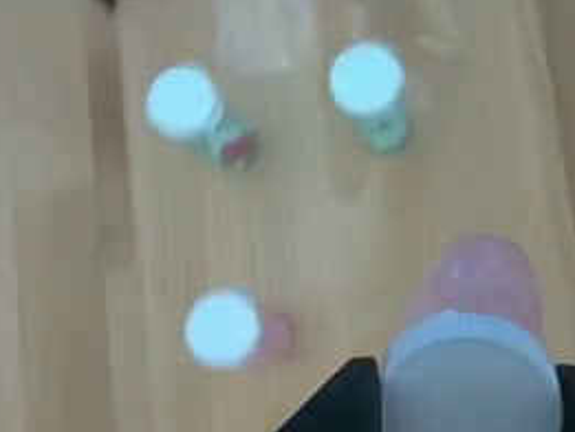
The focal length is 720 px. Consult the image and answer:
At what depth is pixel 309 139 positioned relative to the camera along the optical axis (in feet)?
1.087

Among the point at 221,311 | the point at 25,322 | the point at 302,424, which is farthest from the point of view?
the point at 25,322

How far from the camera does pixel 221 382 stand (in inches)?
12.55

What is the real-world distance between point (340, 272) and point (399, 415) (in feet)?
0.767

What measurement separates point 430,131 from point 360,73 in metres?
0.067

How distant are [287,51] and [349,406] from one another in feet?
0.907

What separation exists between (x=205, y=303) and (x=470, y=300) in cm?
16.6

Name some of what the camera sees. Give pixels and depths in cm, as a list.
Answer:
- pink medicine bottle (468, 391): 9.1 cm

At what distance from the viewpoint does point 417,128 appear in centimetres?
32.0

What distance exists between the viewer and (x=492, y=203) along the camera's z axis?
1.001ft

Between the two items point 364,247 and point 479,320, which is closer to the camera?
point 479,320

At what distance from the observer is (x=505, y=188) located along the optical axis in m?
0.305

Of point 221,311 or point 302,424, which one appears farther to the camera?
point 221,311

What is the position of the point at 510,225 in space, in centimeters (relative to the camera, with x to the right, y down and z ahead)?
(9.7, 0.4, 30.1)

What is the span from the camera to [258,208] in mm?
331

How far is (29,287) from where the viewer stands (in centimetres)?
39.8

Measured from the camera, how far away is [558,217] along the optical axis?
29.7 centimetres

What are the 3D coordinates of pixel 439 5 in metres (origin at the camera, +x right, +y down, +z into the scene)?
(0.070, -0.097, 0.329)
